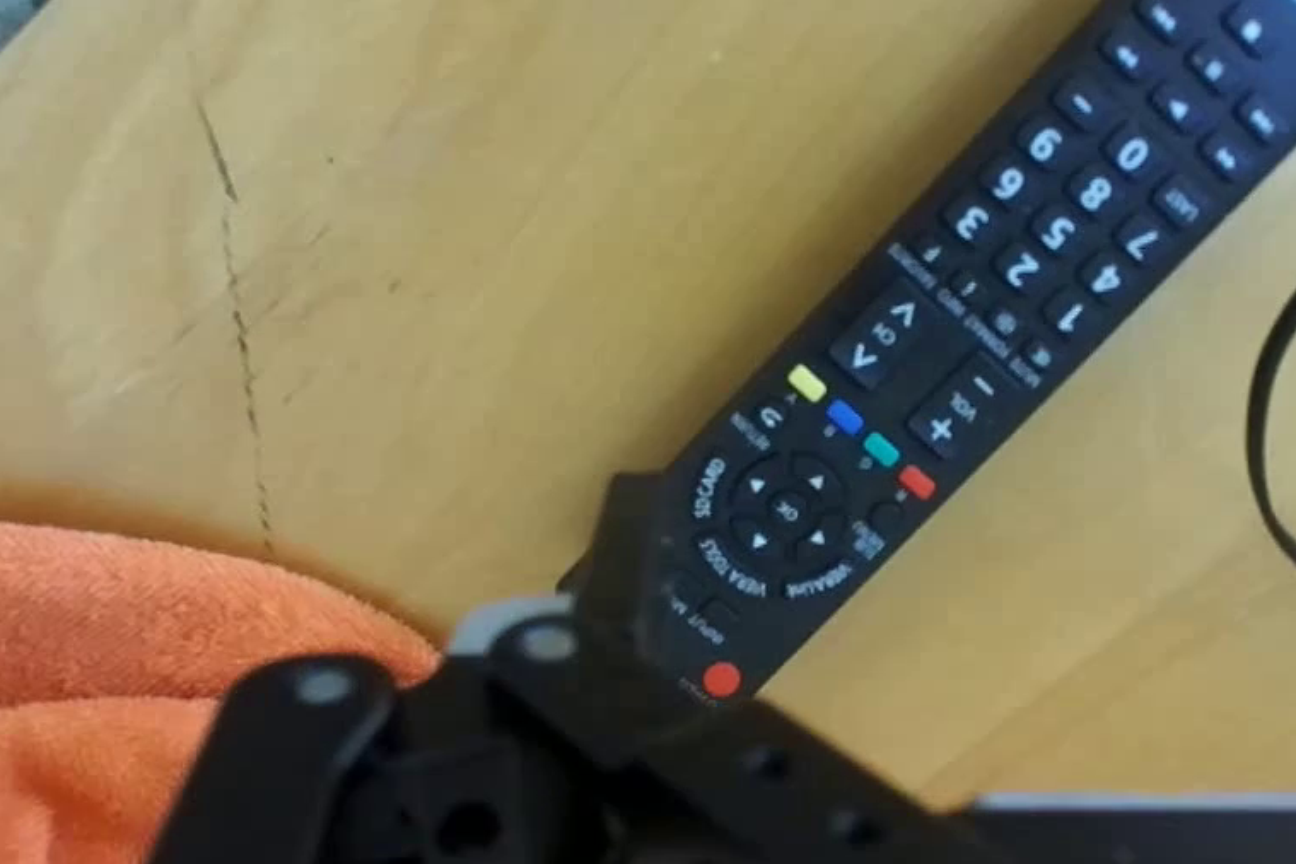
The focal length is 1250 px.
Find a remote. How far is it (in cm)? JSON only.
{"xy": [977, 272], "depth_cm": 25.8}
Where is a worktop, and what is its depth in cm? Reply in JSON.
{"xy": [518, 120], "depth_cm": 27.3}
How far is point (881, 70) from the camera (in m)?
0.272
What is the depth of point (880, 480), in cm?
26.9
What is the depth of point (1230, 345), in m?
0.292
